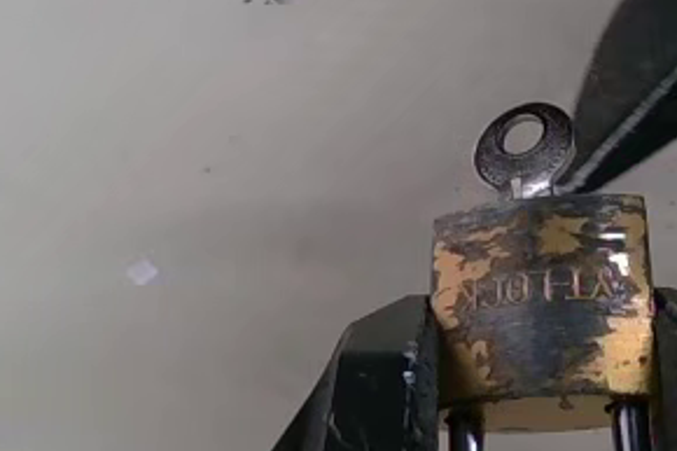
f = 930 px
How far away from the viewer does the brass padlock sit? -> 9.4 cm
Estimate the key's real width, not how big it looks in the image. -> 1.1 cm
